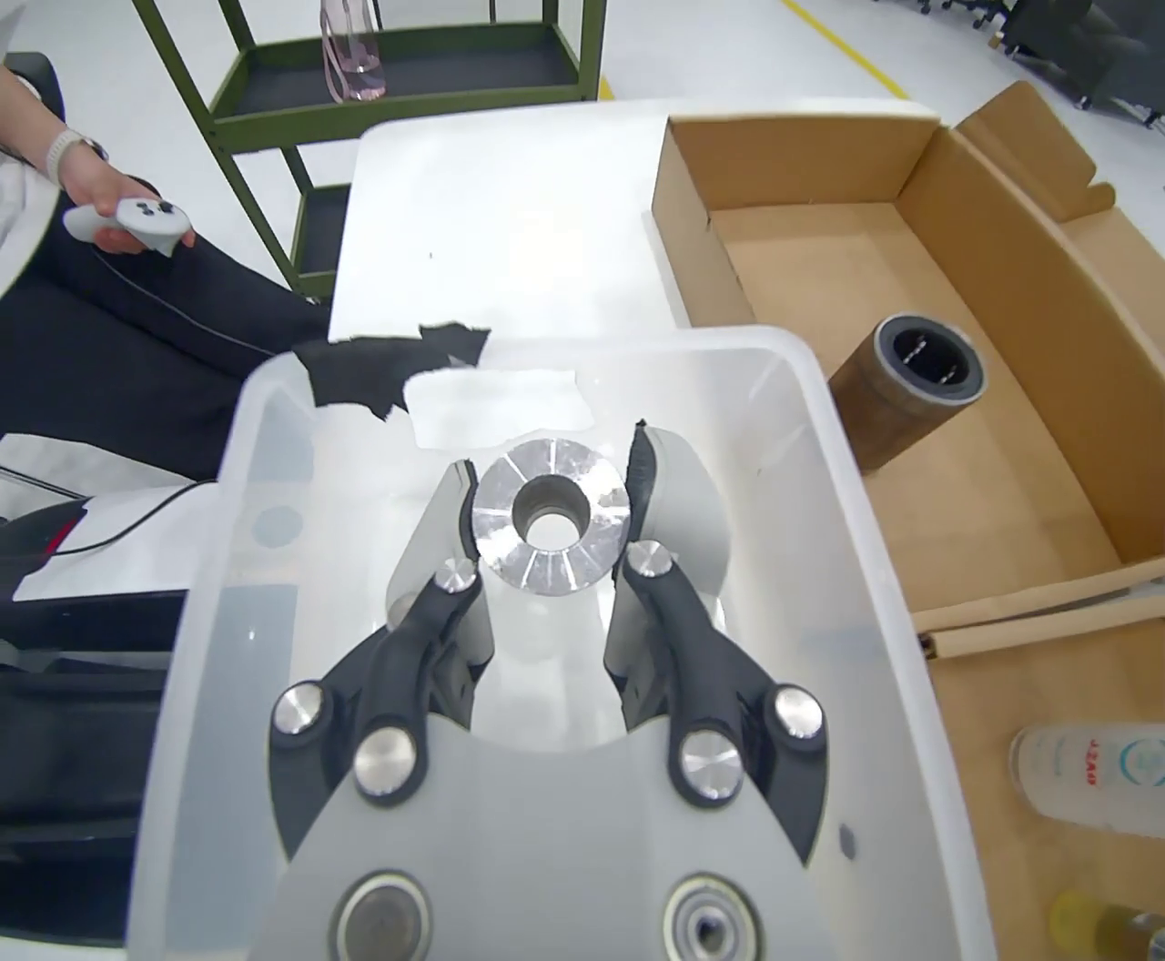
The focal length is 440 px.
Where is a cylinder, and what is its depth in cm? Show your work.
Pixel: (887, 369)
Opposite edges: (867, 338), (932, 429)
Size in the image = √((932 − 867)² + (429 − 338)²) = 112 px
Actual size ≈ 4.9 cm
Depth = focal length × actual size / size in the image = 440 × 4.9 / 112 = 19.2 cm
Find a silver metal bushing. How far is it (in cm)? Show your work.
Pixel: (548, 475)
Opposite edges: (531, 592), (569, 440)
Size in the image = √((569 − 531)² + (592 − 440)²) = 157 px
Actual size ≈ 4.0 cm
Depth = focal length × actual size / size in the image = 440 × 4.0 / 157 = 11.2 cm
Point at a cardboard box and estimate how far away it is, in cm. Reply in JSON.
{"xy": [819, 228], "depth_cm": 32.0}
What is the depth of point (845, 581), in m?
0.123
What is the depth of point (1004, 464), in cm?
23.2
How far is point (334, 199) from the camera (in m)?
1.103
